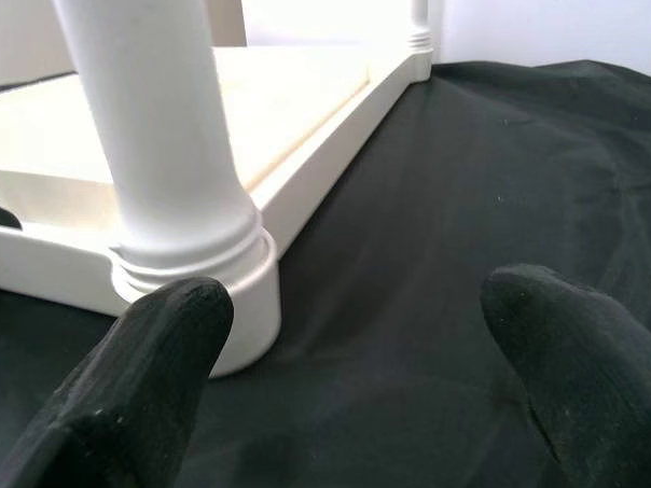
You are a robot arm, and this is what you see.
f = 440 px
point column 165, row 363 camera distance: 7 centimetres
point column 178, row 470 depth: 7 centimetres
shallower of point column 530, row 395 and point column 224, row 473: Point column 530, row 395
